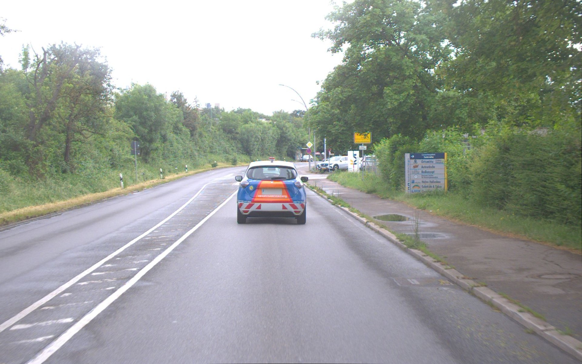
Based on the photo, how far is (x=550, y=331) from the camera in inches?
358

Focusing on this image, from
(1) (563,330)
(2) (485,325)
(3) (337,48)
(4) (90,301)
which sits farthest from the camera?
(3) (337,48)

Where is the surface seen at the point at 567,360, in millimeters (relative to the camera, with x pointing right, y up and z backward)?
(2183, -1415, -8142)

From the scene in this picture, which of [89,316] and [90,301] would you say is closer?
[89,316]

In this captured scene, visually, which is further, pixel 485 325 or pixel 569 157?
pixel 569 157

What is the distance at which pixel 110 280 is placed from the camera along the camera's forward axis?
13200 mm

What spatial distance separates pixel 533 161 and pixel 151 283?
1326cm

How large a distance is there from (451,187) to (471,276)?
873 inches

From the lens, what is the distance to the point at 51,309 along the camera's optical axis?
34.6 ft

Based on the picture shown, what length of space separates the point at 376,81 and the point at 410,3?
3522 mm

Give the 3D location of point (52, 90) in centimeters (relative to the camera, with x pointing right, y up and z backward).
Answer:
(-1088, 400, -4780)

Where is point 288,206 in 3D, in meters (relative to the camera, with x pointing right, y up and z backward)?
(-0.01, -0.67, -24.42)

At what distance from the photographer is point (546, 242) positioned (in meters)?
17.8

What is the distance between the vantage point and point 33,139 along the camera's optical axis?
47.4 meters

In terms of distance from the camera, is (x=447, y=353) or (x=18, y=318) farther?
(x=18, y=318)

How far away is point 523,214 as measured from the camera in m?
24.8

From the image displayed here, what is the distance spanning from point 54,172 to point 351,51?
15.0 metres

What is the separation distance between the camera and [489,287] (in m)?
12.2

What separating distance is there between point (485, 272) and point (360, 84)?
98.9 feet

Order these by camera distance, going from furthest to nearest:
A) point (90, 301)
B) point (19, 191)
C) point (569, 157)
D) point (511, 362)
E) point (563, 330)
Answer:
point (19, 191) → point (569, 157) → point (90, 301) → point (563, 330) → point (511, 362)

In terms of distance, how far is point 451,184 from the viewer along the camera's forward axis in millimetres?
35401

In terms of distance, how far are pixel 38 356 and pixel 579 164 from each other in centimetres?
1461

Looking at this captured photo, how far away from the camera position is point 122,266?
1484cm
